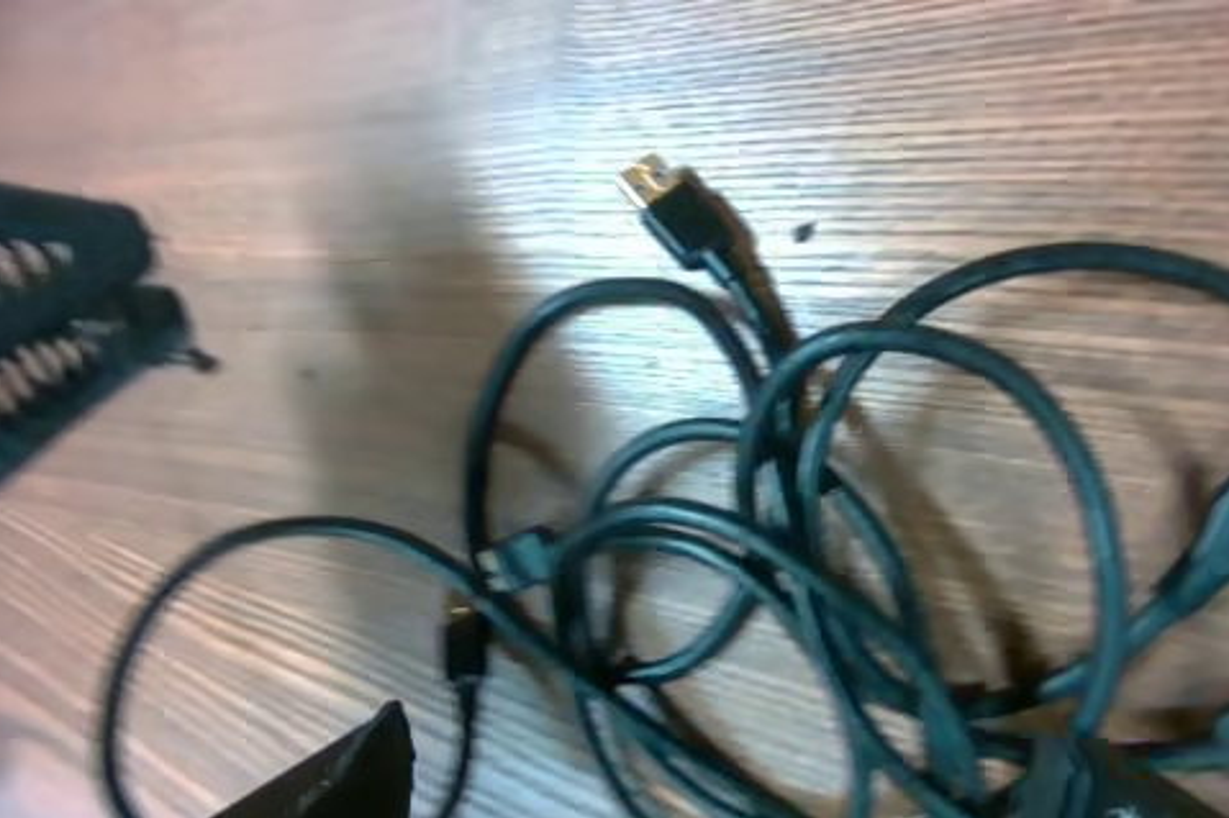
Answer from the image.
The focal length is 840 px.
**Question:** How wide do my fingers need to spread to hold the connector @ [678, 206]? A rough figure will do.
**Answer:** Approx. 2cm

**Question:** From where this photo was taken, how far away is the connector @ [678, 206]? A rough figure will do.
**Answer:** Approx. 20cm

